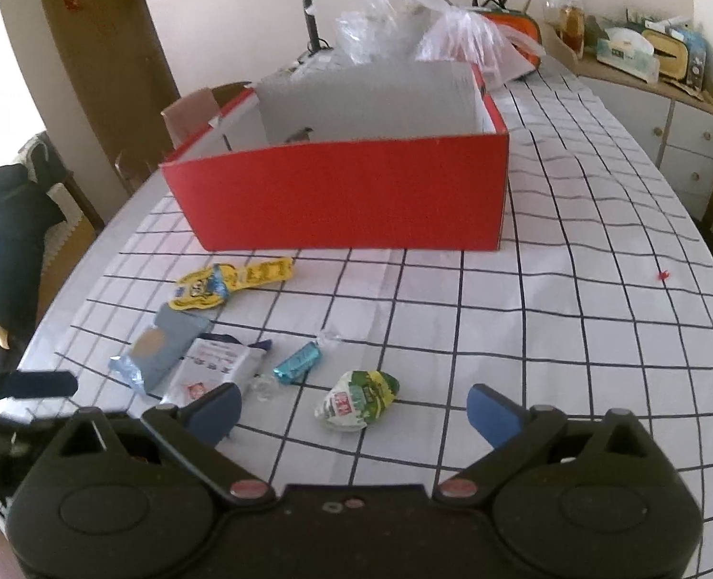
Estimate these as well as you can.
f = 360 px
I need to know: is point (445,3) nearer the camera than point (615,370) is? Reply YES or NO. NO.
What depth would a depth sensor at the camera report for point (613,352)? Roughly 194 millimeters.
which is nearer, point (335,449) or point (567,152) Point (335,449).
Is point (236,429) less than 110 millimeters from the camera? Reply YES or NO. NO.
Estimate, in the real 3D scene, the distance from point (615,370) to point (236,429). Roughly 253 millimeters.
